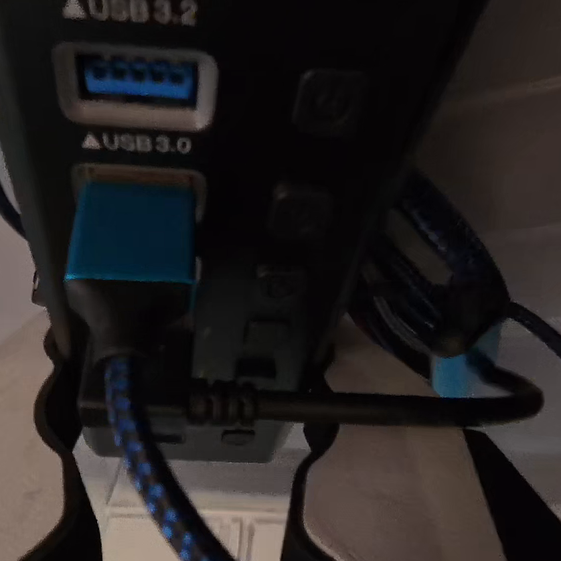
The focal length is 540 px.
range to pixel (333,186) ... 7.0cm
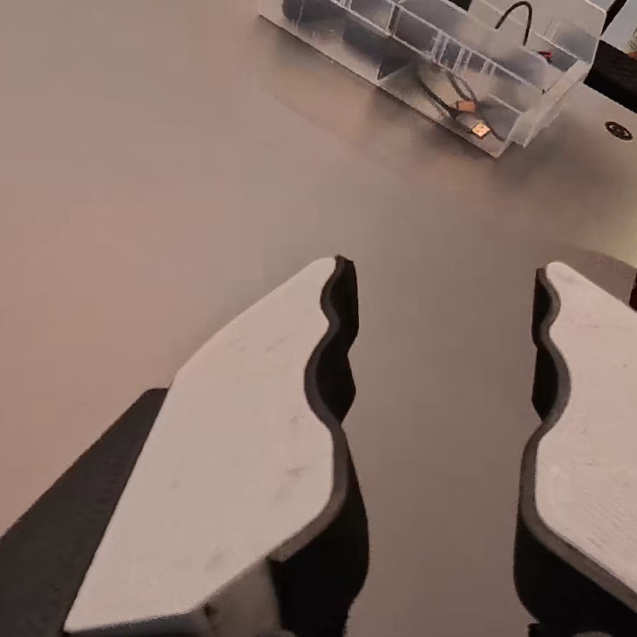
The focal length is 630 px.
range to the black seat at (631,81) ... 74.9cm
